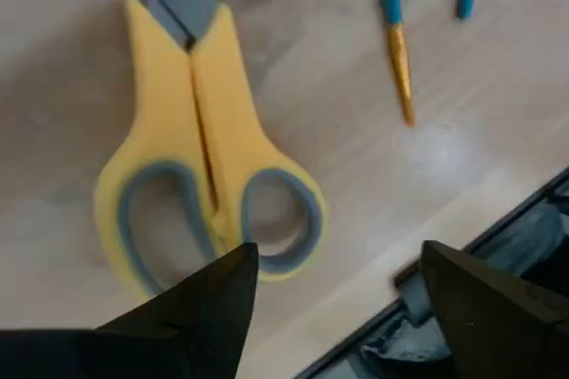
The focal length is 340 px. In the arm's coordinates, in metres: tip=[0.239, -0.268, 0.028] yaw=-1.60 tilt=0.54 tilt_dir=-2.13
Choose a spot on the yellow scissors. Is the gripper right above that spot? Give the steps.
Yellow scissors: pixel (201, 168)
Going straight down, the gripper lands at: (311, 223)
Error right in the image ≈ -0.033 m
Error up in the image ≈ 0.031 m
Image right, in the arm's axes = (cos(yaw), sin(yaw)) = (cos(-1.60), sin(-1.60)) = (-0.029, -1.000)
Image up, in the arm's axes = (-sin(yaw), cos(yaw)) = (1.000, -0.029)
Move = error right × image right + error up × image up = -0.033 × (-0.029, -1.000) + 0.031 × (1.000, -0.029) = (0.032, 0.032) m
Target = tip + move = (0.239, -0.268) + (0.032, 0.032) = (0.271, -0.236) m
Distance to move = √(0.032² + 0.032²) = 0.045 m
Lined up (within 0.02 m)? 0.045 ≥ 0.02, so no
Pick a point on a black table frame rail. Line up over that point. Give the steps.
Black table frame rail: pixel (540, 194)
Going straight down, the gripper lands at: (311, 223)
Error right in the image ≈ 0.162 m
Error up in the image ≈ -0.042 m, after correcting for the viewing angle (in raw pixels, the point is above the landing spot)
Image right, in the arm's axes = (cos(yaw), sin(yaw)) = (cos(-1.60), sin(-1.60)) = (-0.029, -1.000)
Image up, in the arm's axes = (-sin(yaw), cos(yaw)) = (1.000, -0.029)
Move = error right × image right + error up × image up = 0.162 × (-0.029, -1.000) + (-0.042) × (1.000, -0.029) = (-0.047, -0.161) m
Target = tip + move = (0.239, -0.268) + (-0.047, -0.161) = (0.192, -0.429) m
Distance to move = √((-0.047)² + (-0.161)²) = 0.168 m
Lined up before the move (within 0.02 m)? 0.168 ≥ 0.02, so no
